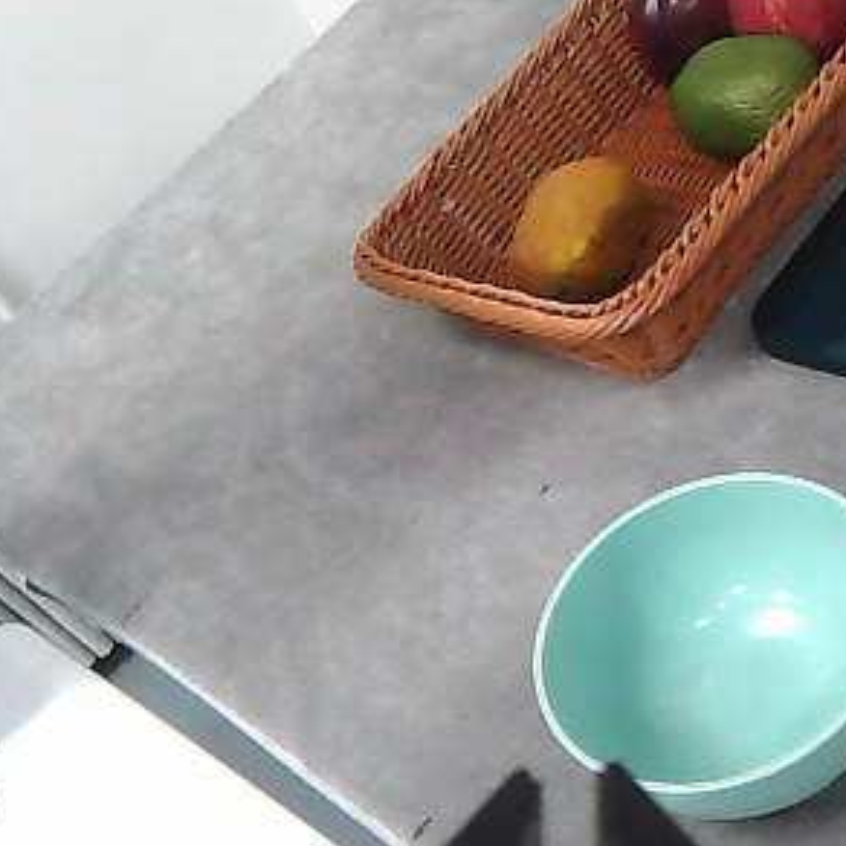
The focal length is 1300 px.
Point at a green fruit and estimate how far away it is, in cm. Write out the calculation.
Position in the image: (734, 82)
Endpoints: (689, 141), (780, 35)
Apparent size = sqrt((780 - 689)^2 + (141 - 35)^2) = 140 px
Actual size: about 6.2 cm
Distance = focal length * actual size / apparent size = 1300 * 6.2 / 140 = 57.6 cm
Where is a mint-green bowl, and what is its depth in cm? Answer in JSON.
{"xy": [717, 647], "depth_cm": 46.7}
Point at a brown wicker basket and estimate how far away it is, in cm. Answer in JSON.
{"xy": [580, 97], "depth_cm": 68.9}
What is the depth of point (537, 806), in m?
0.118
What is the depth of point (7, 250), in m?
1.527
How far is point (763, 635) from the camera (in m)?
0.463
